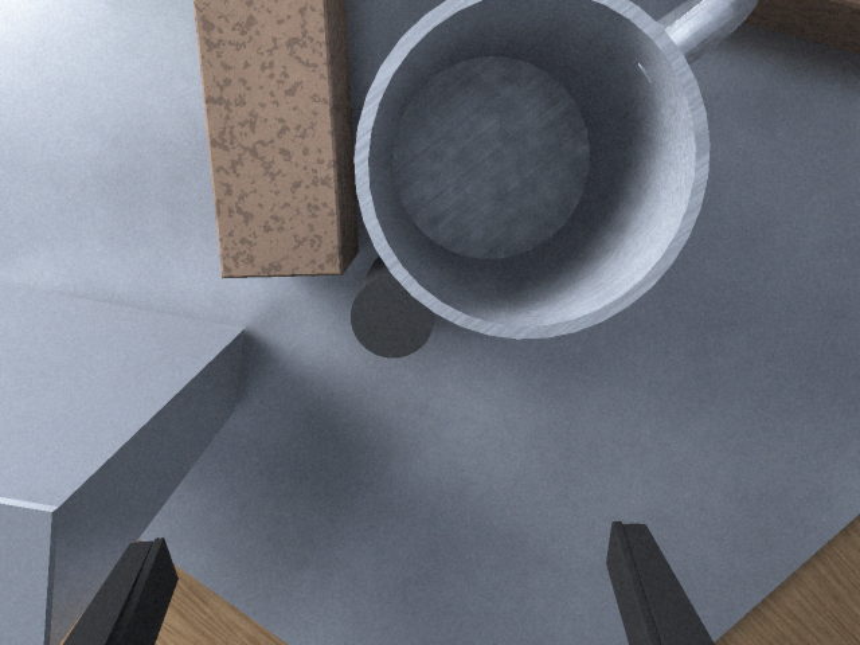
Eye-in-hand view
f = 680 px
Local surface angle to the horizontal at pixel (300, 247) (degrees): 0°
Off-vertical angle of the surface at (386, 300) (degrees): 90°
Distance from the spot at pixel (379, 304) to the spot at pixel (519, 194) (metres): 0.08 metres
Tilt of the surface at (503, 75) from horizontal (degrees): 0°
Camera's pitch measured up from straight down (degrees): 14°
